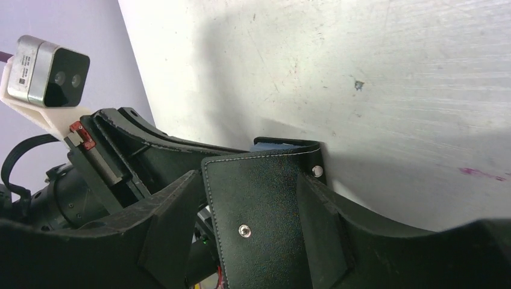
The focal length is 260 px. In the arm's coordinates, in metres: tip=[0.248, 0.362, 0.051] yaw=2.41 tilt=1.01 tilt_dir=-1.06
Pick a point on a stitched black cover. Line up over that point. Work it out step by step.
Stitched black cover: pixel (249, 179)
Spot straight below the gripper: (257, 171)
Error right in the picture ≈ -0.004 m
Error up in the picture ≈ -0.006 m
Picture right, in the arm's axes = (cos(yaw), sin(yaw)) = (cos(2.41), sin(2.41)) = (-0.744, 0.668)
Picture up, in the arm's axes = (-sin(yaw), cos(yaw)) = (-0.668, -0.744)
Move = error right · picture right + error up · picture up = -0.004 · (-0.744, 0.668) + (-0.006) · (-0.668, -0.744) = (0.007, 0.002) m
Goal = tip + move = (0.248, 0.362) + (0.007, 0.002) = (0.255, 0.364) m
Distance to move = √(0.007² + 0.002²) = 0.007 m
Lined up before the move (within 0.02 m)? 0.007 < 0.02, so yes
